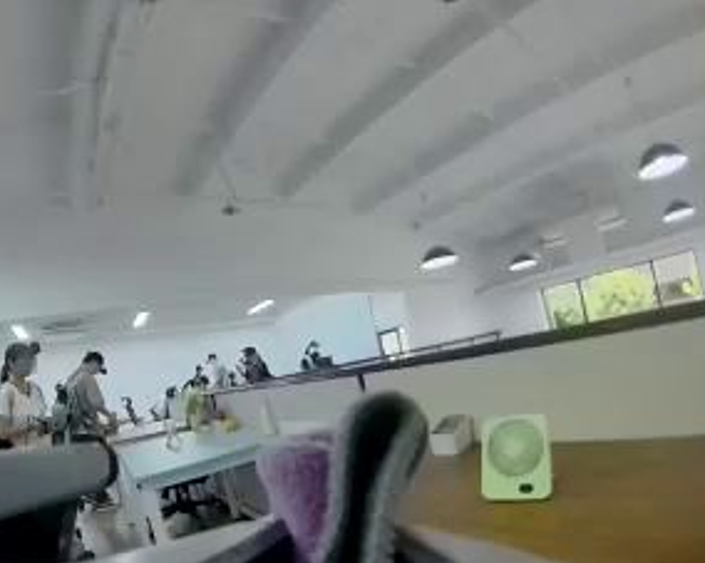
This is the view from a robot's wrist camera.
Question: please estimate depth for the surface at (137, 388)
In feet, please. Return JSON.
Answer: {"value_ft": 17.0}

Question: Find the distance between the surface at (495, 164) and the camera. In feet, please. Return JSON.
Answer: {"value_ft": 17.2}

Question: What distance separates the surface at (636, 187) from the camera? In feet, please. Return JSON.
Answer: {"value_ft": 17.6}

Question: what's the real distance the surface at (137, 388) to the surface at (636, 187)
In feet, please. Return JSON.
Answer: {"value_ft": 28.4}

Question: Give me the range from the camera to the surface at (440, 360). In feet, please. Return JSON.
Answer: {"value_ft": 3.8}

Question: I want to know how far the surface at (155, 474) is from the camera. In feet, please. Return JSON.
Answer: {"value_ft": 4.4}

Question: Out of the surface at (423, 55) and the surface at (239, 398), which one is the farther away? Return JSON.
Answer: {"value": "surface at (423, 55)"}

